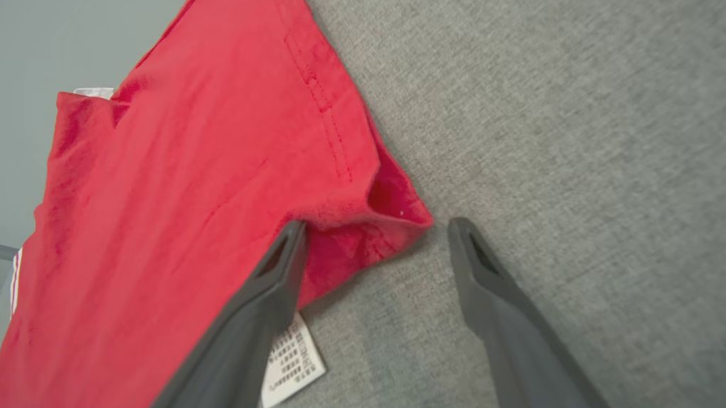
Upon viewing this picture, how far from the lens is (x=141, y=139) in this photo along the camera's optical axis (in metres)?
0.228

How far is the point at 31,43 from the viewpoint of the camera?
572mm

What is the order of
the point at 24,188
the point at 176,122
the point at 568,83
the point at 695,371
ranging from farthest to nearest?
the point at 24,188 > the point at 176,122 > the point at 568,83 > the point at 695,371

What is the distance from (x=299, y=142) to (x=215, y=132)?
0.061m

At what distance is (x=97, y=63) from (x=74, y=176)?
1.638 ft

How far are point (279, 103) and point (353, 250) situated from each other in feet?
0.249

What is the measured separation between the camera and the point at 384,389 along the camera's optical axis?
0.323ft

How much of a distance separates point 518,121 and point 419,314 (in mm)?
58

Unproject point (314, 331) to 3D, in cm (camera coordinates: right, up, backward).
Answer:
(-1.6, -4.1, -11.3)

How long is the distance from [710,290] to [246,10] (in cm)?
23.2

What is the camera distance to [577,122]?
3.35 inches

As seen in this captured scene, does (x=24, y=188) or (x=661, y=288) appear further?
(x=24, y=188)

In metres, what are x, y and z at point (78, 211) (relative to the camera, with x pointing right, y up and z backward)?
(-0.219, -0.006, -0.266)

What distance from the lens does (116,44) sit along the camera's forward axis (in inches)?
24.28

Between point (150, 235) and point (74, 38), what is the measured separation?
25.18 inches

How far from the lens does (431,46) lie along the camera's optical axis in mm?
114

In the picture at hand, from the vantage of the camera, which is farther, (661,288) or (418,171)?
(418,171)

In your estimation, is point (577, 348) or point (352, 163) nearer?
point (577, 348)

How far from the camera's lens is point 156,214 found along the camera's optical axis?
18.4cm

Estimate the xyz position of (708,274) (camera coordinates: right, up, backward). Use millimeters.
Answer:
(69, -14, -68)

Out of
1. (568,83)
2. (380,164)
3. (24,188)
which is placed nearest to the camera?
(568,83)

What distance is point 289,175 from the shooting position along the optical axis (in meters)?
0.133

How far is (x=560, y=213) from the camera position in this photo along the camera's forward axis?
0.273ft
